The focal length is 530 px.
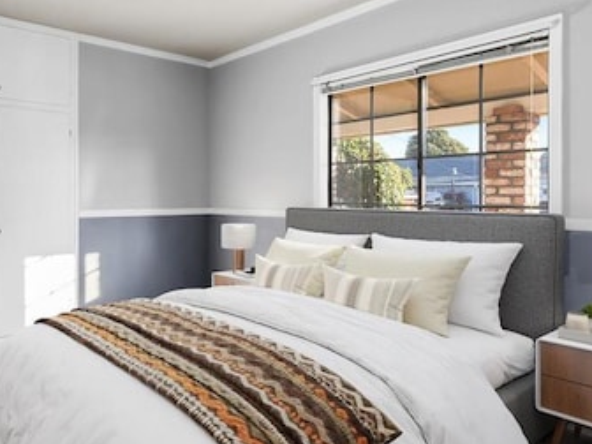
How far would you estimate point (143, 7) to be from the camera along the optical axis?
12.0 ft

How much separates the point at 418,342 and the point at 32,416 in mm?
1479

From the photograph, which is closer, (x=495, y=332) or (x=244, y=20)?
(x=495, y=332)

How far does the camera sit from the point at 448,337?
2.64m

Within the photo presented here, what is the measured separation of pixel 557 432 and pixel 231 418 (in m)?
1.79

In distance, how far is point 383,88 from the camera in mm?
3879

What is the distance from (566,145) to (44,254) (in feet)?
11.9

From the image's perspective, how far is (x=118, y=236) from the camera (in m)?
4.55

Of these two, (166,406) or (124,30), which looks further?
(124,30)

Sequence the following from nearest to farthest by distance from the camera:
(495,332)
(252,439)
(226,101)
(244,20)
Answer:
(252,439) → (495,332) → (244,20) → (226,101)

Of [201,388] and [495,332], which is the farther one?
[495,332]

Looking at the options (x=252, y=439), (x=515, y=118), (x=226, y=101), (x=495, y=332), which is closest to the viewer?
(x=252, y=439)

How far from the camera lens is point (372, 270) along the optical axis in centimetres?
291

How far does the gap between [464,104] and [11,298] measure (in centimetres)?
351

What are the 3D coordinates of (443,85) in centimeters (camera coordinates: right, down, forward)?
(91, -88, 357)

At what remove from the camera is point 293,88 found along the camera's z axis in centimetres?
433

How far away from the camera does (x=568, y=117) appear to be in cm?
296

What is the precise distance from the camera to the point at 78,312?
2.50 metres

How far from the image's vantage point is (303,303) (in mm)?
2537

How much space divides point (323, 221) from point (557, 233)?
4.91 ft

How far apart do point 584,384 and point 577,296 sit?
0.56 metres

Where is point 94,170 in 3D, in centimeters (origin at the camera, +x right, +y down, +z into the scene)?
(-174, -45, 435)

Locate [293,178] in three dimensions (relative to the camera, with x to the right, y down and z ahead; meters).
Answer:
(-0.05, -0.35, 4.36)
